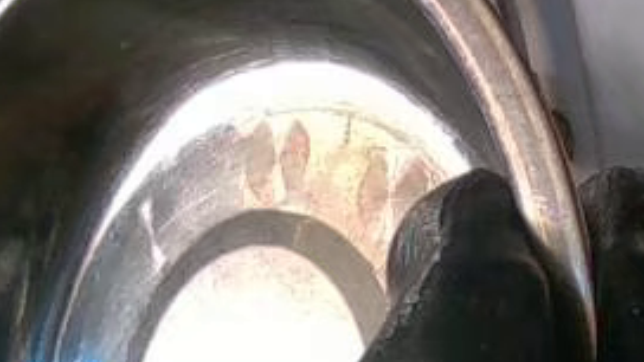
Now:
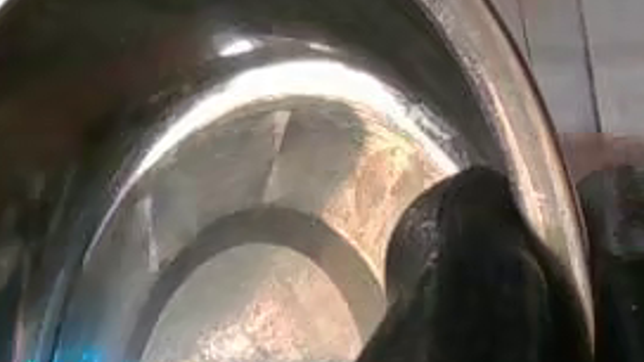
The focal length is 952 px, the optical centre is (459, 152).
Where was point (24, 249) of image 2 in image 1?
moved
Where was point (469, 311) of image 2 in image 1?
on the gripper
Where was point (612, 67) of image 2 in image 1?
hidden
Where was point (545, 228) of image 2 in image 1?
on the gripper
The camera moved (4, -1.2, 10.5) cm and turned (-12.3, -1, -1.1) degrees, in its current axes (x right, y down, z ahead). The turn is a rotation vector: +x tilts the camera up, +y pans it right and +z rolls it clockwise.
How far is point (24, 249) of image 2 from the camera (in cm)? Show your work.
Match in image 1: it moved, so can't triangulate
Depth by eye ≈ 18.0 cm
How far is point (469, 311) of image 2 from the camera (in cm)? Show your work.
Match in image 1: it moves with the camera, so can't triangulate
Depth by eye ≈ 6.8 cm
